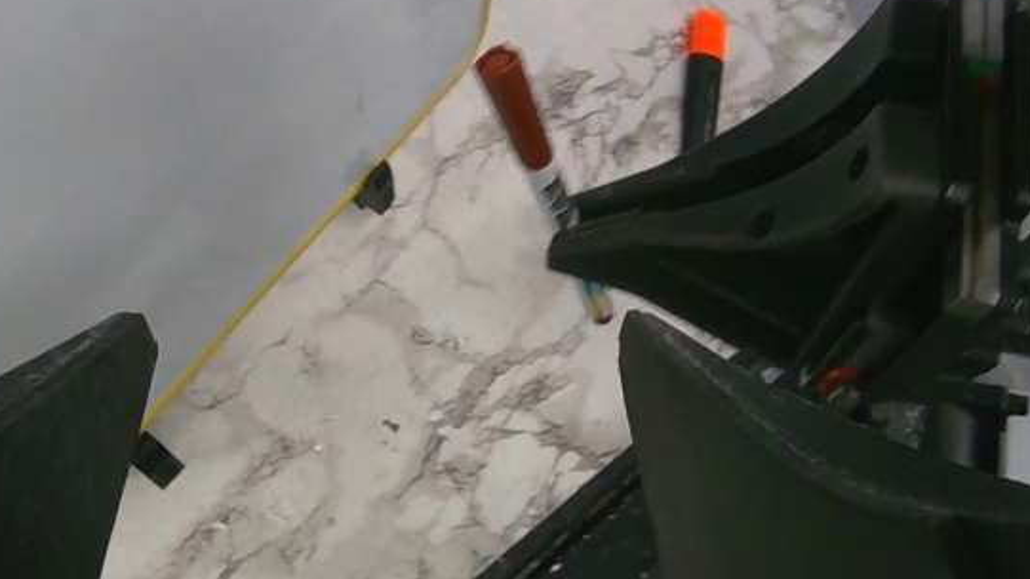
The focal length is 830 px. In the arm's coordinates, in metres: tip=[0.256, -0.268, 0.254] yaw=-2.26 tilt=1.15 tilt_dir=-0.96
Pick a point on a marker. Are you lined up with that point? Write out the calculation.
Marker: at (501, 71)
Where the gripper would land if it went straight down: (110, 366)
Offset right in the picture ~ 0.044 m
Offset up in the picture ~ 0.065 m
Picture right, in the arm's axes = (cos(yaw), sin(yaw)) = (cos(-2.26), sin(-2.26)) = (-0.636, -0.772)
Picture up, in the arm's axes = (-sin(yaw), cos(yaw)) = (0.772, -0.636)
Move = offset right * picture right + offset up * picture up = 0.044 * (-0.636, -0.772) + 0.065 * (0.772, -0.636) = (0.022, -0.075) m
Goal = tip + move = (0.256, -0.268) + (0.022, -0.075) = (0.278, -0.343) m
Length of the move = sqrt(0.022**2 + (-0.075)**2) = 0.078 m
Lined up (within 0.02 m)? 0.078 >= 0.02, so no
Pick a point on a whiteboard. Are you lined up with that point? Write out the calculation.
Whiteboard: at (48, 6)
Where the gripper would land if it went straight down: (110, 366)
Offset right in the picture ~ -0.055 m
Offset up in the picture ~ 0.070 m
Picture right, in the arm's axes = (cos(yaw), sin(yaw)) = (cos(-2.26), sin(-2.26)) = (-0.636, -0.772)
Picture up, in the arm's axes = (-sin(yaw), cos(yaw)) = (0.772, -0.636)
Move = offset right * picture right + offset up * picture up = -0.055 * (-0.636, -0.772) + 0.070 * (0.772, -0.636) = (0.089, -0.002) m
Goal = tip + move = (0.256, -0.268) + (0.089, -0.002) = (0.345, -0.270) m
Length of the move = sqrt(0.089**2 + (-0.002)**2) = 0.089 m
Lined up (within 0.02 m)? 0.089 >= 0.02, so no
